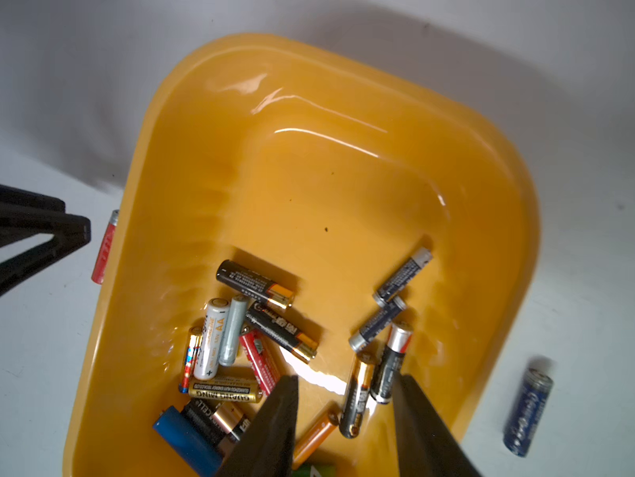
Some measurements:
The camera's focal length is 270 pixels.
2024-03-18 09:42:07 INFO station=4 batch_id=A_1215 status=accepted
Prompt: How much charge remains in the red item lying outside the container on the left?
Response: Cannot be determined from the photo.

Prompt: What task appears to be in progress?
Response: Apparently sorting or collecting batteries.

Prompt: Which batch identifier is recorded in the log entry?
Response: The recorded batch identifier is A_1215.

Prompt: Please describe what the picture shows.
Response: A yellow-orange plastic bin containing assorted batteries rests on a pale surface, with a couple more batteries lying outside it and dark gripper parts visible at the edges of the view.

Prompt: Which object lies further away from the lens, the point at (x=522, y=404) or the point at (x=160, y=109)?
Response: the point at (x=522, y=404)

